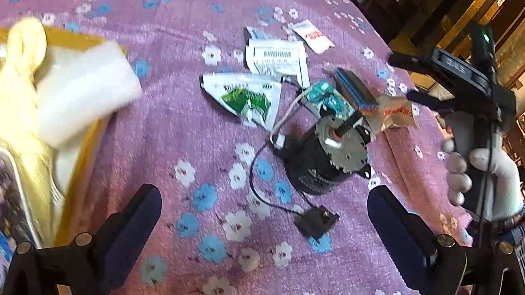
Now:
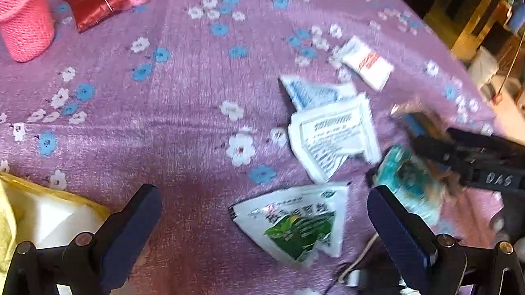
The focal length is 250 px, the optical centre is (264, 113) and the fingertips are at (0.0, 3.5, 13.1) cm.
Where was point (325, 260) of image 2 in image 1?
[261, 129]
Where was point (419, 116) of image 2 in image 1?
[348, 74]
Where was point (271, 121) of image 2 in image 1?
[234, 47]
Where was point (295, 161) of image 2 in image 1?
[247, 70]
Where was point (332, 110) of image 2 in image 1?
[277, 45]
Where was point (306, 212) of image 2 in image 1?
[250, 90]
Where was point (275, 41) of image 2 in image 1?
[246, 8]
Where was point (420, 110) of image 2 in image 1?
[350, 71]
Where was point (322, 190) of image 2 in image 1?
[263, 82]
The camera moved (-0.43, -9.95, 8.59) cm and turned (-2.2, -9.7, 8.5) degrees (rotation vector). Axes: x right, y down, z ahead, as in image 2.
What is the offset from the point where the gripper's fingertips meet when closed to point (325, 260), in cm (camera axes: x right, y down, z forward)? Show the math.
In image 1: (261, 129)
Lens distortion: too large to triangulate
Estimated depth ≈ 15.2 cm
Right of the camera ≈ 4.3 cm
Down from the camera ≈ 10.5 cm
From the fingertips = (right, down, depth) - fingertips = (4.3, 10.5, 15.2) - (0.0, 3.5, 13.1) = (4.3, 7.0, 2.1) cm
If I closed now, would that point be between the fingertips? no
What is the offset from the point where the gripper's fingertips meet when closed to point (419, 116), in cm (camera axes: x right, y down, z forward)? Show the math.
In image 1: (348, 74)
Lens distortion: too large to triangulate
Estimated depth ≈ 24.0 cm
Right of the camera ≈ 17.2 cm
Down from the camera ≈ 0.4 cm
From the fingertips = (right, down, depth) - fingertips = (17.2, 0.4, 24.0) - (0.0, 3.5, 13.1) = (17.2, -3.1, 10.9) cm
If I closed now, would that point be between the fingertips? no
